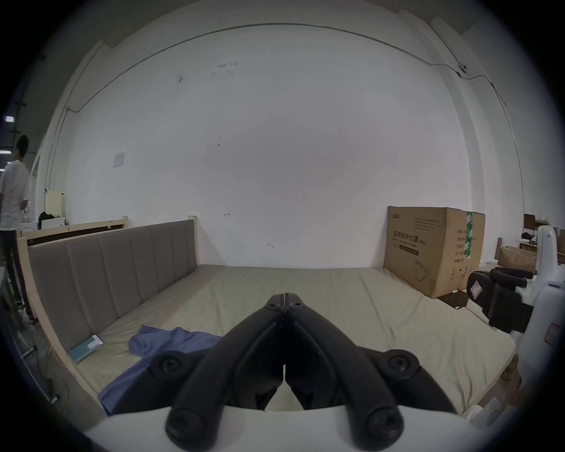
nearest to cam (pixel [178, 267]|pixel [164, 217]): pixel [178, 267]
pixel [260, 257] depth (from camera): 122cm
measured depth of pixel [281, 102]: 109cm
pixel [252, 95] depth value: 109cm
